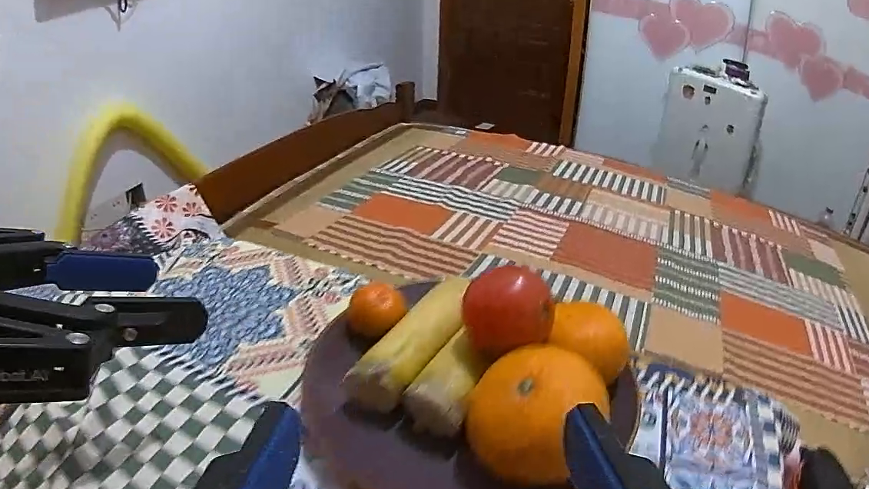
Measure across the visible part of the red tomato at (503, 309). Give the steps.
Physical span ≈ 4.7 cm
Endpoints: (464, 322), (551, 295)
Span in pixels = √((551 − 464)² + (322 − 295)²) = 91 px
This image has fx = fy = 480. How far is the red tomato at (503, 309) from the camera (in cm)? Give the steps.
Distance = focal length × physical span / span in pixels = 480 × 4.7 / 91 = 24.8 cm
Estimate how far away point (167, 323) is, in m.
0.16
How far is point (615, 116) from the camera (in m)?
1.89
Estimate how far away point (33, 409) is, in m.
0.23
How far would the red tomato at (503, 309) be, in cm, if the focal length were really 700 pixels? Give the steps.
Distance = focal length × physical span / span in pixels = 700 × 4.7 / 91 = 36.2 cm
